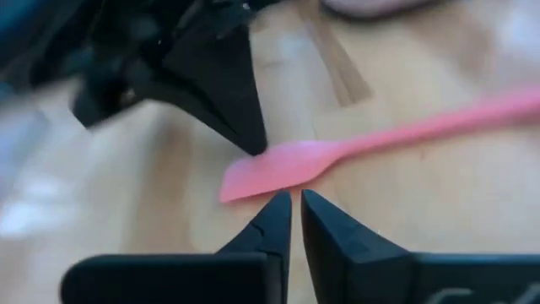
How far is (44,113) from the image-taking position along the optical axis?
0.298 m

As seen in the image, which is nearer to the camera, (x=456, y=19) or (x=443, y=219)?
(x=443, y=219)

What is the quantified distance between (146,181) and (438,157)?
0.575 ft

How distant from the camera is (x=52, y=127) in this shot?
27.0 centimetres

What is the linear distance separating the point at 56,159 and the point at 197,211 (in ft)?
0.533

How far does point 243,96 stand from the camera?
0.152 metres

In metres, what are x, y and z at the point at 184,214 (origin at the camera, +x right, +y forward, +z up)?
(-0.050, 0.156, -0.034)

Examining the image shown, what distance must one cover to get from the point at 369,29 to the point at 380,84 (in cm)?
7.8

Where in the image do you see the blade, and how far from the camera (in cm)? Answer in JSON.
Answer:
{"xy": [278, 169], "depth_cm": 15.8}

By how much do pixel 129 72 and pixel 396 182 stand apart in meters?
0.150

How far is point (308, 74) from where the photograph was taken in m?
0.215

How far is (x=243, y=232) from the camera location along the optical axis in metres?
0.069

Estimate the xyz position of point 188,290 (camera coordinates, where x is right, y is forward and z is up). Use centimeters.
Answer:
(-1.1, 3.6, -1.8)

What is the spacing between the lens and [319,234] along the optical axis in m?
0.077

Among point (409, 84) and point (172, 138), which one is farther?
point (172, 138)

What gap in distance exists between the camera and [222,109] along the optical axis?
0.490 ft

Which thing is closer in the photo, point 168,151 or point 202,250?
point 202,250

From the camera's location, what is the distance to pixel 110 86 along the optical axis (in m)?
0.172
